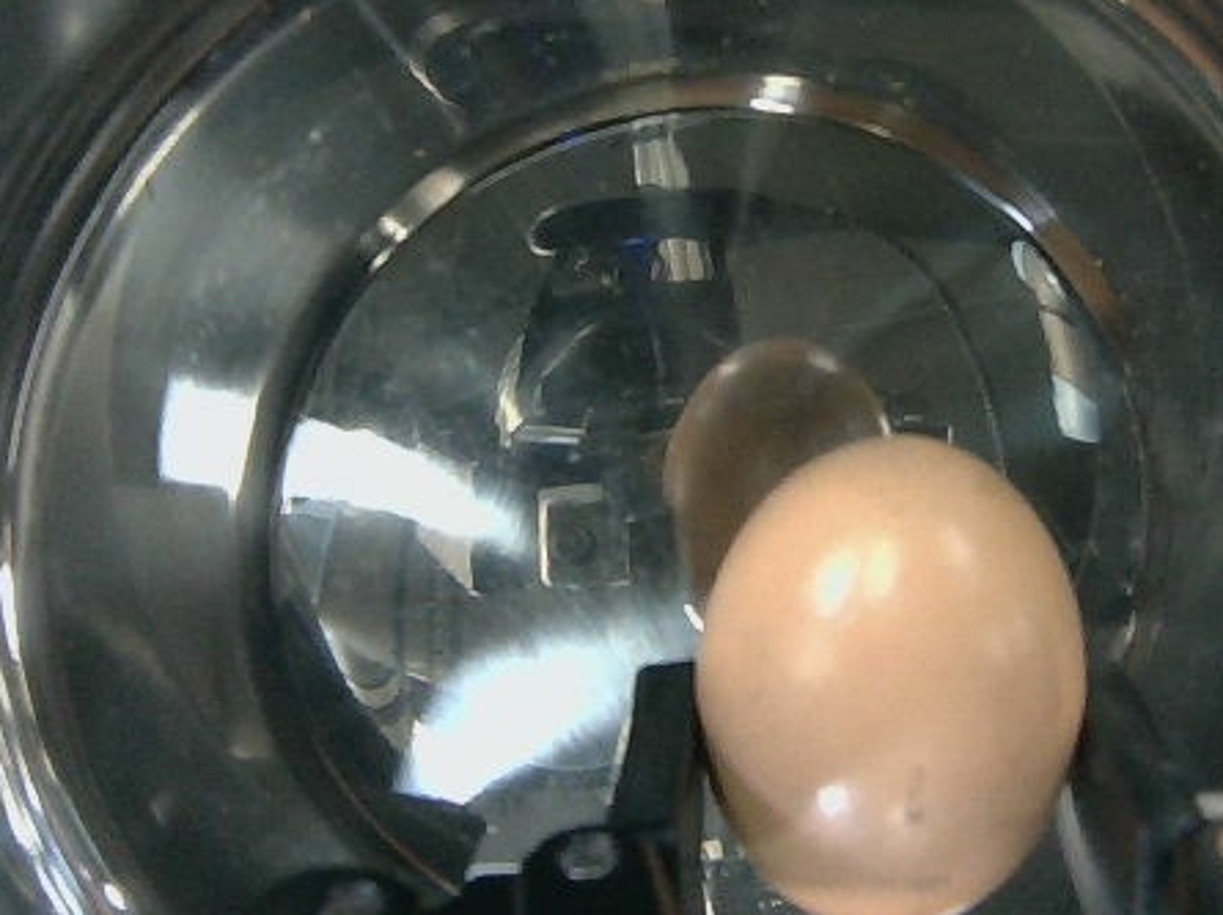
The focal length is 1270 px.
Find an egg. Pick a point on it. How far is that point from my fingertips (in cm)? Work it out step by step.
Where the fingertips would meet: at (878, 741), depth ≈ 16.0 cm
Egg: at (891, 652), depth ≈ 12.6 cm
Forward = object depth - fingertip depth = 12.6 - 16.0 = -3.4 cm
Right of the fingertips ≈ -0.1 cm
Down from the fingertips ≈ -2.1 cm
Distance = √(forward² + right² + down²) = √((-3.4)² + (-0.1)² + (-2.1)²) = 4.0 cm
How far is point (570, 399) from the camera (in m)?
0.179
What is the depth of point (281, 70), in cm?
15.7
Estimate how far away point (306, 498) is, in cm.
17.7
